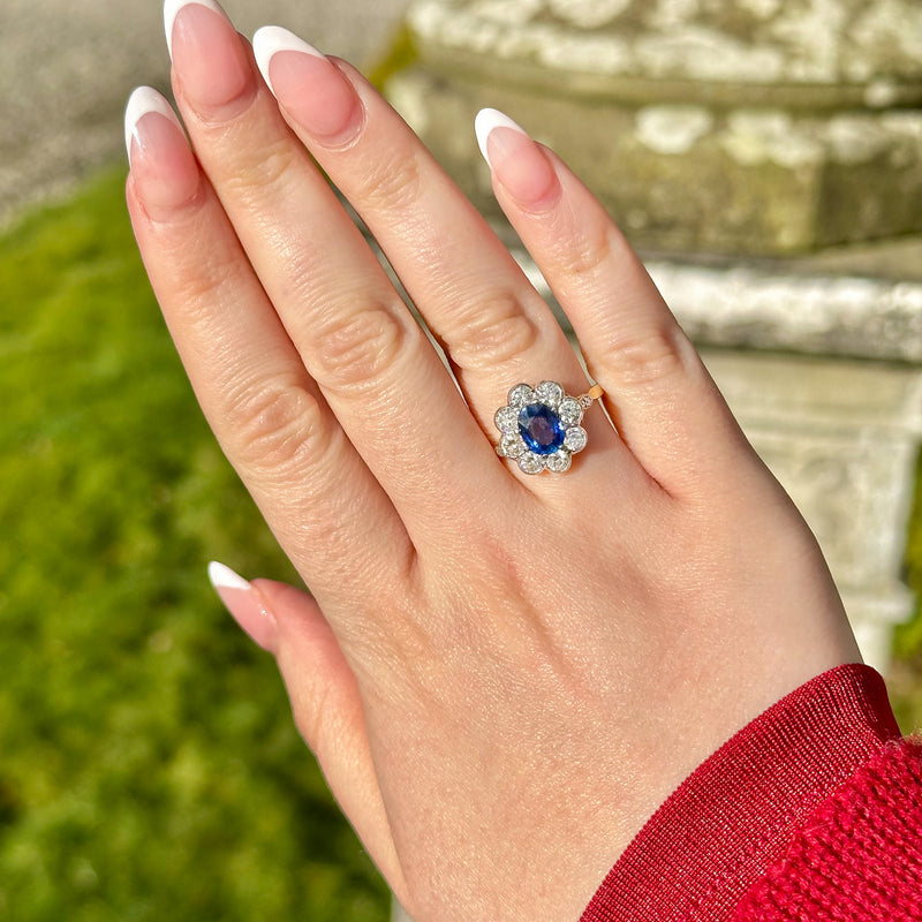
Let's figure out how wide the ring near 543,425 is.
0.018 meters.
How much is the width of the fingernail near 159,155?
0.009 meters.
Could you figure out which of the french manicure nail near 244,605 and the ring near 543,425 is farther away?
(A) the french manicure nail
(B) the ring
(A) the french manicure nail
Report the longest visible dimension of the fingernail near 159,155.
0.019 meters.
